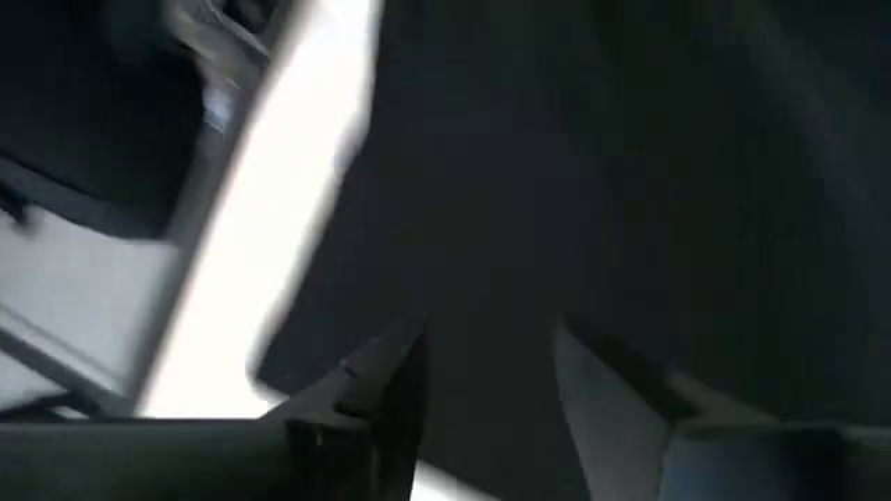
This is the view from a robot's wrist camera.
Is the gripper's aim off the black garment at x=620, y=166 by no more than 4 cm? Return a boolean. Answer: False
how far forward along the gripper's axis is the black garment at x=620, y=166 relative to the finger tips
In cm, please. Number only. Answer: 11.6
